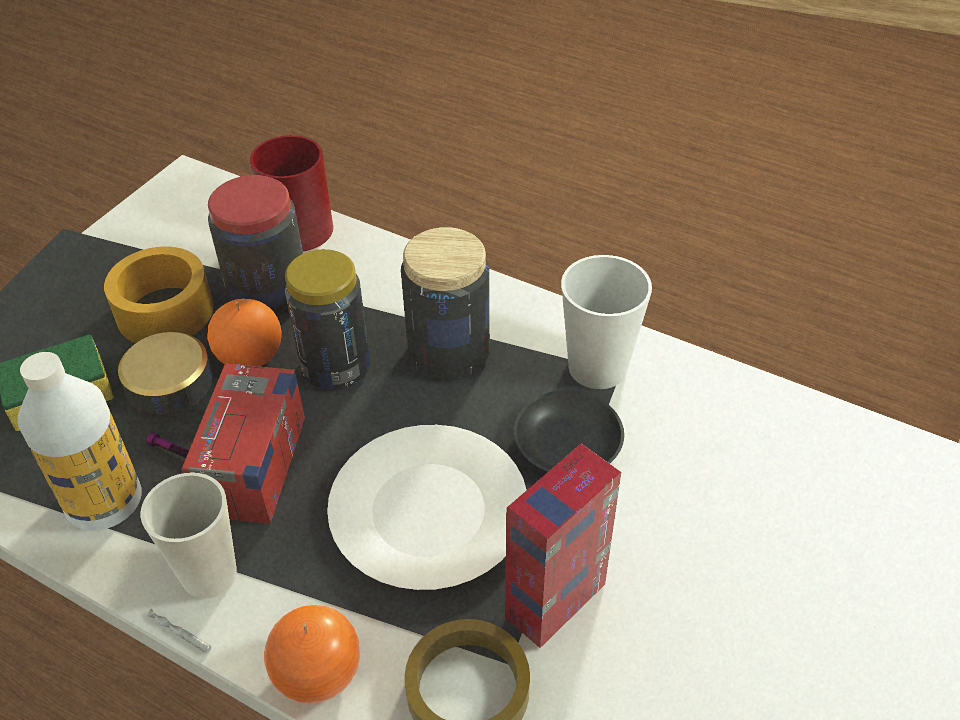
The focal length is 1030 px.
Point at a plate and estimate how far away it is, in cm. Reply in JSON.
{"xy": [424, 506], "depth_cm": 91.4}
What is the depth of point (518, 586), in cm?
78.8
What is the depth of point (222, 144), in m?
2.720
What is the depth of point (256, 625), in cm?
84.2
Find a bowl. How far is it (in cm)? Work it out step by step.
Location: (567, 427)
Opposite edges: (514, 436), (621, 422)
Size in the image = sqrt((621 - 514)^2 + (436 - 422)^2) = 108 px
Physical size: about 10.1 cm
Distance from the camera = focal length * physical size / size in the image = 1030 * 10.1 / 108 = 96.3 cm
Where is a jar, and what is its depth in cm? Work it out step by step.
Location: (254, 238)
Opposite edges: (243, 176), (270, 308)
Size in the image = sqrt((270 - 243)^2 + (308 - 176)^2) = 135 px
Physical size: about 13.6 cm
Distance from the camera = focal length * physical size / size in the image = 1030 * 13.6 / 135 = 103.8 cm
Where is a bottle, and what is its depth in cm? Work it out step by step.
Location: (77, 445)
Opposite edges: (35, 459), (113, 420)
Size in the image = sqrt((113 - 35)^2 + (459 - 420)^2) = 87 px
Physical size: about 6.8 cm
Distance from the camera = focal length * physical size / size in the image = 1030 * 6.8 / 87 = 80.5 cm
